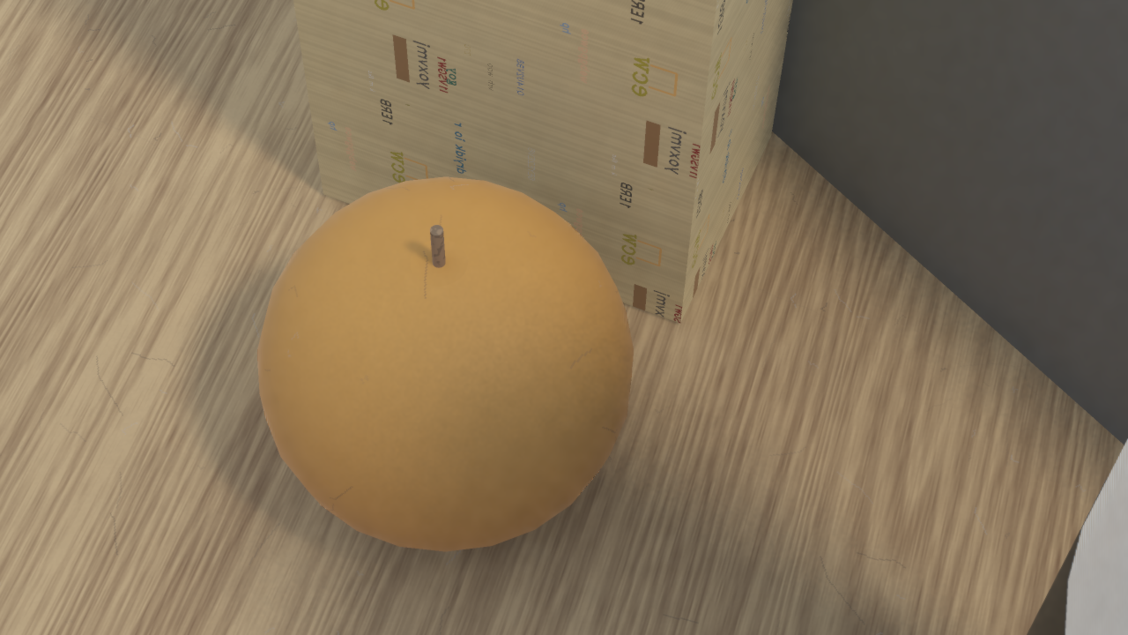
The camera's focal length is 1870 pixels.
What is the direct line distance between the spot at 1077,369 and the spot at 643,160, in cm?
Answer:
11.0 centimetres
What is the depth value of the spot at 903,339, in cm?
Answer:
43.0 centimetres
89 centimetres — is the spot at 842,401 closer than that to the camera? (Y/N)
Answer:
Y
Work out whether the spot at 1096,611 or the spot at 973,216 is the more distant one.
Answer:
The spot at 973,216
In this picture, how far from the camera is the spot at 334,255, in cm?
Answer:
36.1 centimetres
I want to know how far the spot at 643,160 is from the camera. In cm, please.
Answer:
38.9 centimetres
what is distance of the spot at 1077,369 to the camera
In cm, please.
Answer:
41.4 centimetres
